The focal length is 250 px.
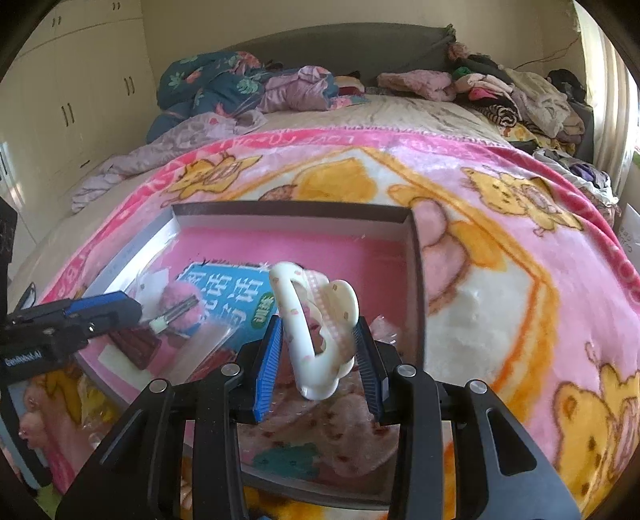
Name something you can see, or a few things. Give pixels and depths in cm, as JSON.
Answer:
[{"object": "box", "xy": [416, 256], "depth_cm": 17.5}, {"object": "scrunchie", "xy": [320, 432], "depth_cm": 11.7}]

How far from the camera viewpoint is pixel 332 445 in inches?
4.36

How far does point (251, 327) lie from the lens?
0.175 m

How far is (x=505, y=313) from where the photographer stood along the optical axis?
154mm

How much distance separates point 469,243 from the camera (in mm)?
218

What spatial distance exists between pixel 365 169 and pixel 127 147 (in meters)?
2.599

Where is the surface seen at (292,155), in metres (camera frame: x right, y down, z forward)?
(-0.048, -0.207, 0.443)

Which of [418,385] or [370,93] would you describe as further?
[370,93]

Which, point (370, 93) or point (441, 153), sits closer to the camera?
point (441, 153)

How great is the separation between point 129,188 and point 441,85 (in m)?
1.625

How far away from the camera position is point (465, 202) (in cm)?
27.5

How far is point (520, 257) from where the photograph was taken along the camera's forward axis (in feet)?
0.636

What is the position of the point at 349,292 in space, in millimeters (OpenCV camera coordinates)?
(15, 15, 119)

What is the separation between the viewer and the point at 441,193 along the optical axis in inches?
11.63

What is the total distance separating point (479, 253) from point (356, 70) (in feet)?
5.890

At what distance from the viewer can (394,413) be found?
6.4 centimetres

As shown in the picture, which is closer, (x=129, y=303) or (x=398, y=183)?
(x=129, y=303)

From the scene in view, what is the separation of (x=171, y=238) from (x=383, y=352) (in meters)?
0.306
